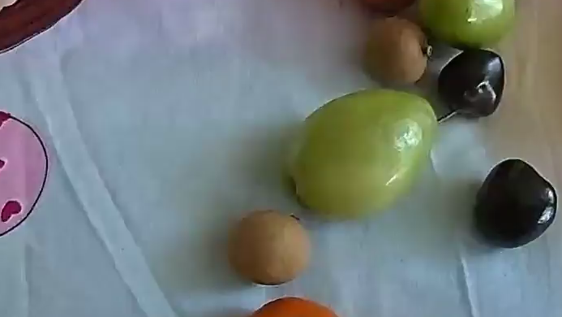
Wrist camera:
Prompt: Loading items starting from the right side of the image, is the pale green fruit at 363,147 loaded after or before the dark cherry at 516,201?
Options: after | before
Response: after

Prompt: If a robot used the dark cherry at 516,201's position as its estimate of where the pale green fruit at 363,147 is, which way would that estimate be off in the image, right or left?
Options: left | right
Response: right

